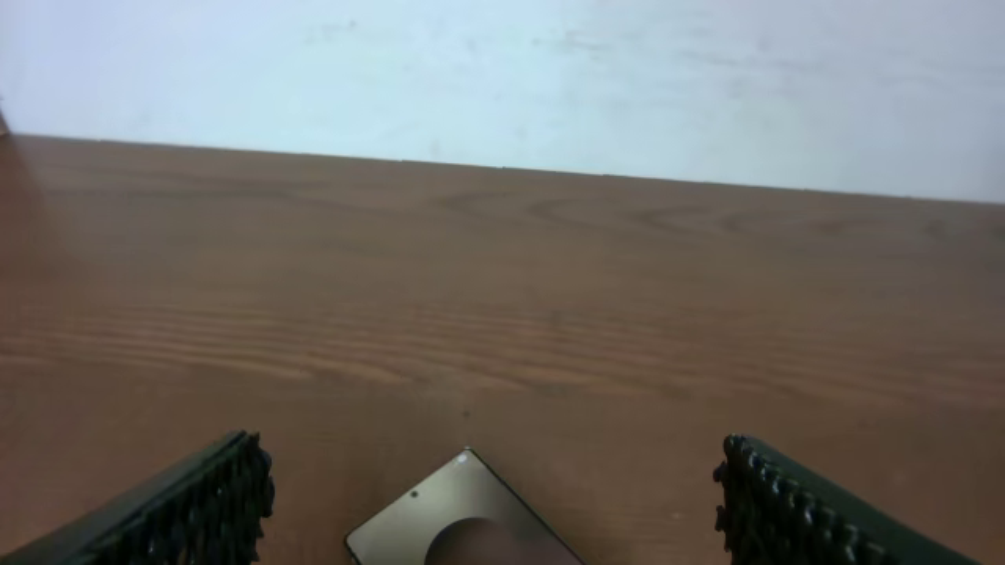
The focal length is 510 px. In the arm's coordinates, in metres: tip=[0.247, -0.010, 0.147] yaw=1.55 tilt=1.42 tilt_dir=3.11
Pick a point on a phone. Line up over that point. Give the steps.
Phone: at (462, 520)
Going straight down, the gripper lands: below the picture
Offset right in the picture ≈ -0.009 m
Offset up in the picture ≈ 0.076 m
Picture right, in the arm's axes = (cos(yaw), sin(yaw)) = (cos(1.55), sin(1.55)) = (0.021, 1.000)
Picture up, in the arm's axes = (-sin(yaw), cos(yaw)) = (-1.000, 0.021)
Move = offset right × picture right + offset up × picture up = -0.009 × (0.021, 1.000) + 0.076 × (-1.000, 0.021) = (-0.076, -0.007) m
Goal = tip + move = (0.247, -0.010) + (-0.076, -0.007) = (0.171, -0.017) m
Length of the move = √((-0.076)² + (-0.007)²) = 0.076 m
Lined up already (within 0.02 m)? 0.076 ≥ 0.02, so no
